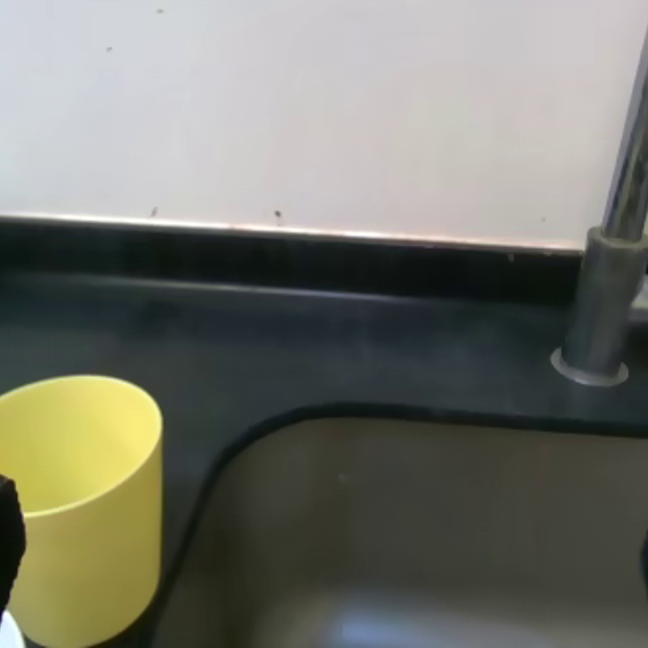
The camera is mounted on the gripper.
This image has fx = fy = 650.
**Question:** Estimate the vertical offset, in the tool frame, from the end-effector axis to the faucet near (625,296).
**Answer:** down: 10.4 centimetres

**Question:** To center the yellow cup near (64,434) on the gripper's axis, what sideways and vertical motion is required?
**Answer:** left: 11.4 centimetres and down: 9.7 centimetres

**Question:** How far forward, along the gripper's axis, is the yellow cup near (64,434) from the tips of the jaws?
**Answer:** ~12.8 centimetres

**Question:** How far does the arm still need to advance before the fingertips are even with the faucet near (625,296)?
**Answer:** ~26.4 centimetres

